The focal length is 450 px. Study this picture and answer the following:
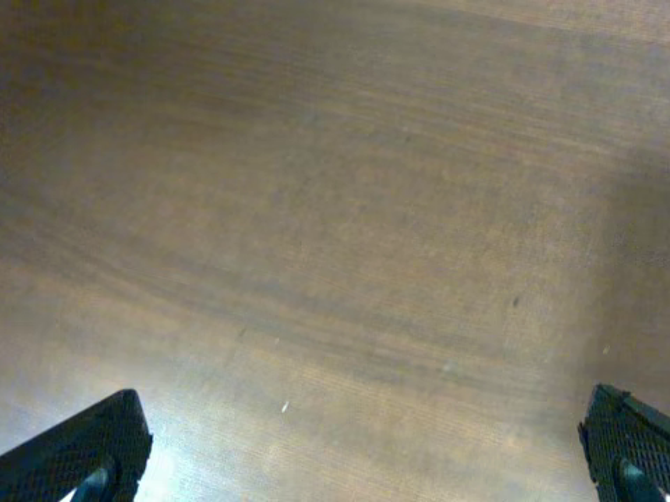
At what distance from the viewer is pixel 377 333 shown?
1.003 feet

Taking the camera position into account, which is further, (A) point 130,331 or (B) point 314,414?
(A) point 130,331

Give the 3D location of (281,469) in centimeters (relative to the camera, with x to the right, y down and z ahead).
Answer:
(-3.5, 14.6, 30.4)

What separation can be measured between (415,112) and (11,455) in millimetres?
307

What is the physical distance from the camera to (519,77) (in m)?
0.314

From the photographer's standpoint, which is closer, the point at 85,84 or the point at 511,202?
the point at 511,202

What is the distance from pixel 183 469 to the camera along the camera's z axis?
319 millimetres

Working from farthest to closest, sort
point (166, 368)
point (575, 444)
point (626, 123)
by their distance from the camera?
point (166, 368) → point (626, 123) → point (575, 444)

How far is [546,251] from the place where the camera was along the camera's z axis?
290 millimetres

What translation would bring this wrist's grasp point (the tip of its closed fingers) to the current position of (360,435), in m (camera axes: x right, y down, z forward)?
(0.011, 0.088, 0.202)

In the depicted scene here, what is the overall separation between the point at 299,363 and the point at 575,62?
28.7 centimetres

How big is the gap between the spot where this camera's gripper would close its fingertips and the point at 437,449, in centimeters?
21.9

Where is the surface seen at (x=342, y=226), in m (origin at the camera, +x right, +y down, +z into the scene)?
(0.006, -0.017, 0.324)

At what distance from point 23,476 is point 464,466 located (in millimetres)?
269

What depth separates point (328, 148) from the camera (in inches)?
13.26

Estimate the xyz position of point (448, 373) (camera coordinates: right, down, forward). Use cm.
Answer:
(7.4, 8.0, 29.1)

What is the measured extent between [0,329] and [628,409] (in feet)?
1.410

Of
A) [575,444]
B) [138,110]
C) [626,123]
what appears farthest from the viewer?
[138,110]

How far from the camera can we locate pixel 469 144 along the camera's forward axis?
1.030 ft

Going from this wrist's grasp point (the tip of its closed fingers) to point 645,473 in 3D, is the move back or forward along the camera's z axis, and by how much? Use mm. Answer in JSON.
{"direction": "back", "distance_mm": 22}

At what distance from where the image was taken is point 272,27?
0.365 meters

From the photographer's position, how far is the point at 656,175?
0.926 feet

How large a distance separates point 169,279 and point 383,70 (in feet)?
0.733

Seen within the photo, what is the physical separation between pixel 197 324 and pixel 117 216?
0.110m

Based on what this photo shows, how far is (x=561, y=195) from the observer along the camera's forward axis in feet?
0.964

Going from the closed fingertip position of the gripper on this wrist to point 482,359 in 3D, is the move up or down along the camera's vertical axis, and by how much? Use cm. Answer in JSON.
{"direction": "down", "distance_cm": 3.6}

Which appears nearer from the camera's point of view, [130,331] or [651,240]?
[651,240]
